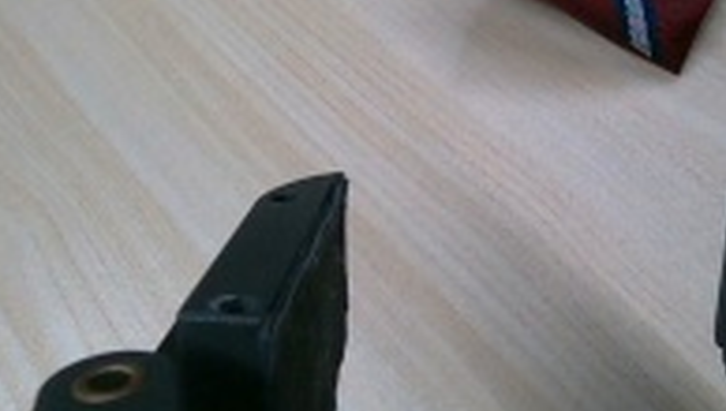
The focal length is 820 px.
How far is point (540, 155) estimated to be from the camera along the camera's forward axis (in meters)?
0.154

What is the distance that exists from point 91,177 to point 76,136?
1.3 cm

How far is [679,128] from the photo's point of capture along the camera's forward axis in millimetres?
146

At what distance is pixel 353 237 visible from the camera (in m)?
0.161

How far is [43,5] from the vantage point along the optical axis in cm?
21.8

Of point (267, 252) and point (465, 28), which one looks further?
point (465, 28)

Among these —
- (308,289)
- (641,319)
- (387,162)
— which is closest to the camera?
(308,289)

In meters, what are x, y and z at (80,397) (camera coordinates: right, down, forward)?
(-0.022, 0.015, 0.069)

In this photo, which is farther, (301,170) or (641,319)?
(301,170)

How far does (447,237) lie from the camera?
0.505 ft

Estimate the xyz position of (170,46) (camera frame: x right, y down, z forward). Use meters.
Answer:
(-0.045, -0.038, 0.197)

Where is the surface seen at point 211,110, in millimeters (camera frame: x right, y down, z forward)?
(-33, -21, 185)

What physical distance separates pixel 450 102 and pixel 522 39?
0.79 inches

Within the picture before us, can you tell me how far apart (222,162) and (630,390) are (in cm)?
9.6

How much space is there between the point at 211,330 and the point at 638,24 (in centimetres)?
10.8

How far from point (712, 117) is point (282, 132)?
8.8cm

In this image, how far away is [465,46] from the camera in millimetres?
169

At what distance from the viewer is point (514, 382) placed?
0.456ft

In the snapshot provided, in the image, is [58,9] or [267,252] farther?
[58,9]

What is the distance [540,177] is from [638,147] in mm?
19

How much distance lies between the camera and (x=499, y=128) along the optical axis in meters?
0.159

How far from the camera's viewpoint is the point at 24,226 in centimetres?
19.0

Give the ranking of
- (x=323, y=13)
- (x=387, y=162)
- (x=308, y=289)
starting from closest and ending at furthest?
(x=308, y=289) → (x=387, y=162) → (x=323, y=13)
